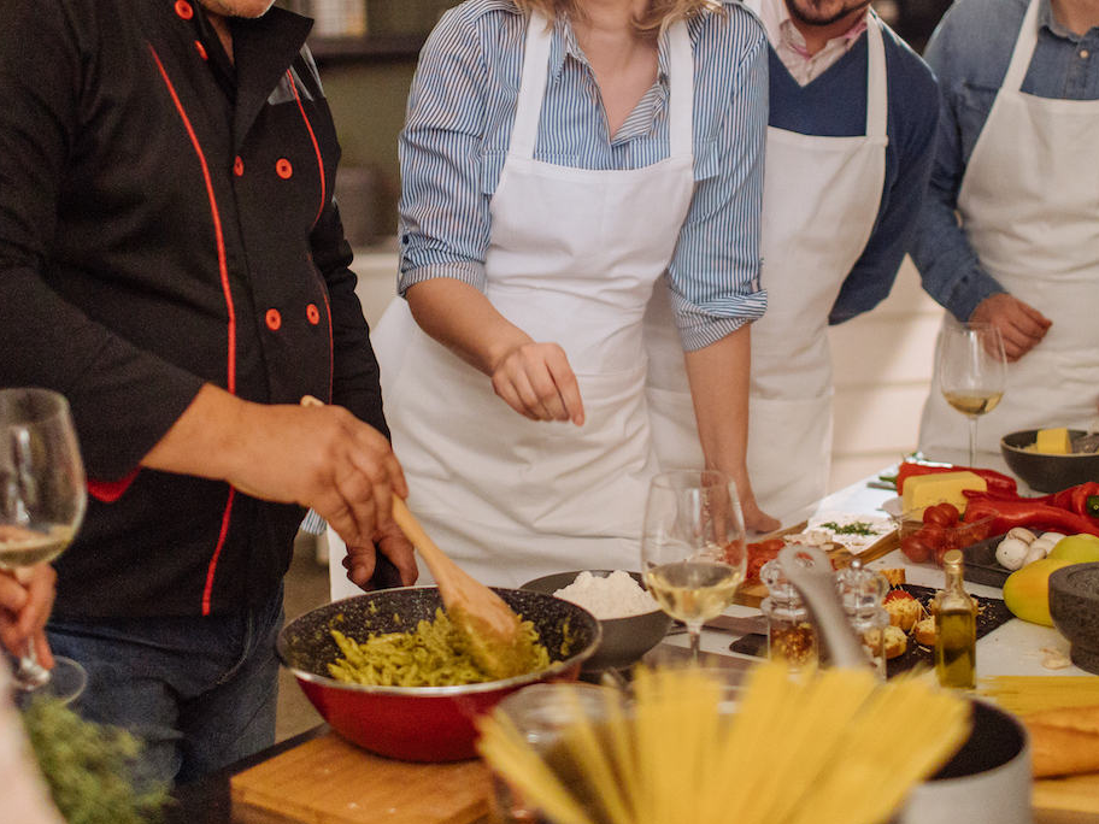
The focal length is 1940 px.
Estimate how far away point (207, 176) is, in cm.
177.7
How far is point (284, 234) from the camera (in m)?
1.87
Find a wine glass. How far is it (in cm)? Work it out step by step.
Position in the image: (21, 499)
Endpoints: (6, 390), (53, 694)
Apparent span = sqrt((53 - 6)^2 + (694 - 390)^2) = 308 px
Physical span ≈ 21.1 cm
Depth = focal length * physical span / apparent span = 1940 * 21.1 / 308 = 132.9 cm
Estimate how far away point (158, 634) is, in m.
1.82
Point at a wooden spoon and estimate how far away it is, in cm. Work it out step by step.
Position in the image: (465, 600)
Endpoints: (306, 394), (523, 672)
Apparent span = sqrt((523 - 306)^2 + (672 - 394)^2) = 353 px
Physical span ≈ 28.6 cm
Depth = focal length * physical span / apparent span = 1940 * 28.6 / 353 = 157.2 cm
